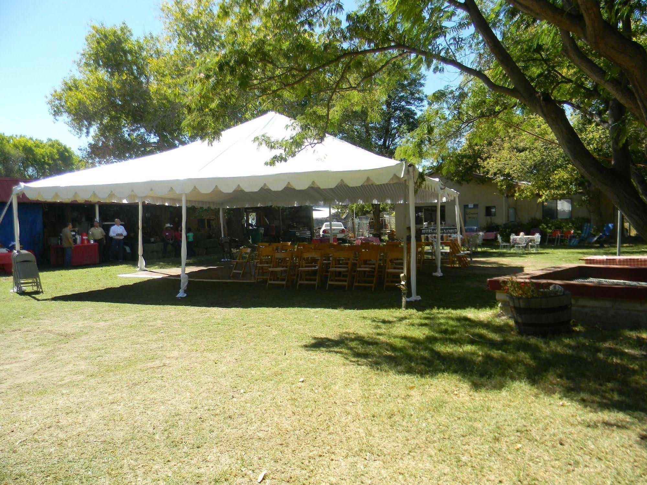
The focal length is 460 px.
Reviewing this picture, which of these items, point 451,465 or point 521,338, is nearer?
point 451,465

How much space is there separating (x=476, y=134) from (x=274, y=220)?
56.4 ft

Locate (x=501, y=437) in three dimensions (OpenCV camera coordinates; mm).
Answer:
(1089, 1192, 2842)

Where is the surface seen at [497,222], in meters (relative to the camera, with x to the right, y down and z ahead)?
(9.21, -1.04, 24.56)

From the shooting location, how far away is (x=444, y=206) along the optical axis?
2661 cm

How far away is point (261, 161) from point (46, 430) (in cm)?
608

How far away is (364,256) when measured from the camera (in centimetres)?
841

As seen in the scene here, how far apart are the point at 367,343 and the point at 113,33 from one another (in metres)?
21.1

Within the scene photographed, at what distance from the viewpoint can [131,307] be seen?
7.40 meters

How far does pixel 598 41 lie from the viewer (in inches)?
143

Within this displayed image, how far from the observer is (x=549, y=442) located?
2.77 meters

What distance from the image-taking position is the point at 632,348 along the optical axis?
4375 millimetres

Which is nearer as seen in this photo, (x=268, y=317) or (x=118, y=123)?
(x=268, y=317)

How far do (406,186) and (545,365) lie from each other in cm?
606

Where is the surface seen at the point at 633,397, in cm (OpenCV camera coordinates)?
(222, 111, 332)

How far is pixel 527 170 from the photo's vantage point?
760 inches

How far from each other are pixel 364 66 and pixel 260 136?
2068 millimetres

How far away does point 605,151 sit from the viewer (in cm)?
1568

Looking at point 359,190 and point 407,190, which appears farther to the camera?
point 359,190

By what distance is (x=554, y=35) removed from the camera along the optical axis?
18.5ft

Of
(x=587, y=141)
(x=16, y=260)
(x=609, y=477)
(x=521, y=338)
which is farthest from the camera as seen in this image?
(x=587, y=141)

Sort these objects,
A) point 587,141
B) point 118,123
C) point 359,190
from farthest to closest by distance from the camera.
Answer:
point 118,123
point 587,141
point 359,190

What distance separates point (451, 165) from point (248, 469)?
6.79 meters
